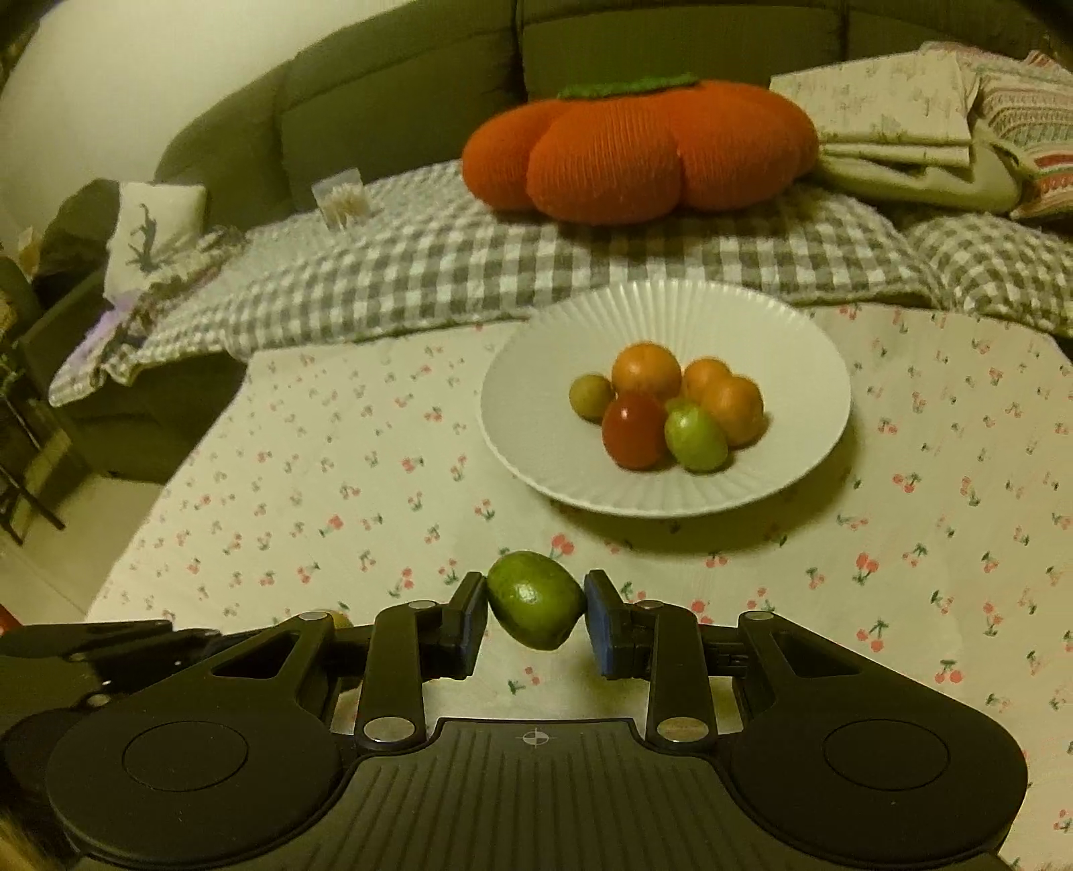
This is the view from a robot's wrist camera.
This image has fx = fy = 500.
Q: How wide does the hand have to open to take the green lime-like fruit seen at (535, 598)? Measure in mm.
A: 30 millimetres
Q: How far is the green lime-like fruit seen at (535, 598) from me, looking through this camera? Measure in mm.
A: 129 millimetres
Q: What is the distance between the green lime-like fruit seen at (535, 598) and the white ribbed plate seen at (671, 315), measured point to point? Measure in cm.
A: 26.3 centimetres
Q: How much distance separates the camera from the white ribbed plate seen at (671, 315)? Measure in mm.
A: 331 millimetres
